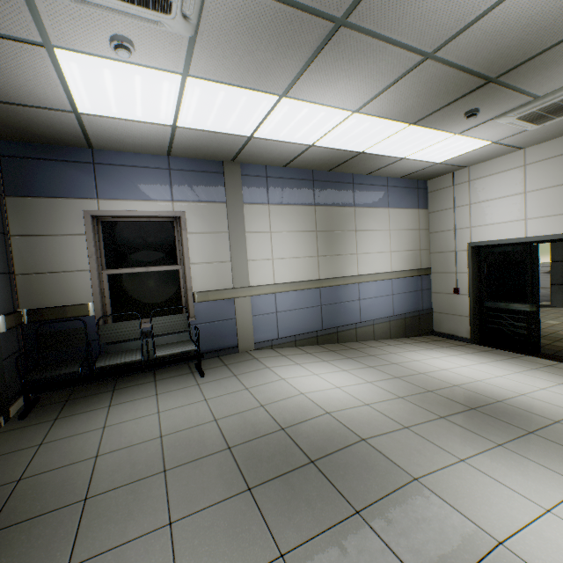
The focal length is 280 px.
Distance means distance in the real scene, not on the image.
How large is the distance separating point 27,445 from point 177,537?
6.61 feet

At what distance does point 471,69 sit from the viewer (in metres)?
2.79

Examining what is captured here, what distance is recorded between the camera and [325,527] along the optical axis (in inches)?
62.7

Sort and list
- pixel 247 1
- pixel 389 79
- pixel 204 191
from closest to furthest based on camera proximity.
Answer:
pixel 247 1 < pixel 389 79 < pixel 204 191

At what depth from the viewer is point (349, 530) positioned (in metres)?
1.56

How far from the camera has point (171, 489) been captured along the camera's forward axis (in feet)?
6.40

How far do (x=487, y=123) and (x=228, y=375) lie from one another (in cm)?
515

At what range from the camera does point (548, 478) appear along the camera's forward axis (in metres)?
1.95

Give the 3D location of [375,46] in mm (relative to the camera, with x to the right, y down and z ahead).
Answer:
(798, -2005, 2398)

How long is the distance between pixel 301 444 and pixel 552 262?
456 inches

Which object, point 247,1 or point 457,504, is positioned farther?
point 247,1

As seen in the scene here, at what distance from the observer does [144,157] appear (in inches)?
167

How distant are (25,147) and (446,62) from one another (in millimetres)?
4991

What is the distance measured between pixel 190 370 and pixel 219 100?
3.56 m

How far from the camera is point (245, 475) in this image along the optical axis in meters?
2.03

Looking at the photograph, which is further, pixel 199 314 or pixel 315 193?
pixel 315 193

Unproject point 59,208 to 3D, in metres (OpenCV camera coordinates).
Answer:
(-3.01, -0.98, 3.82)

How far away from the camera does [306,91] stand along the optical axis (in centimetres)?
297

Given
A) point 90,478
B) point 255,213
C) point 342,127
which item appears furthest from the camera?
point 255,213

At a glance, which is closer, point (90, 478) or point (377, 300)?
point (90, 478)

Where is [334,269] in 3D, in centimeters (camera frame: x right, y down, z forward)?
(110, -25, 584)

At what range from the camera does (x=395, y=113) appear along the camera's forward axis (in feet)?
11.6

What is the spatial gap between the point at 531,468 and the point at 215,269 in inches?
169
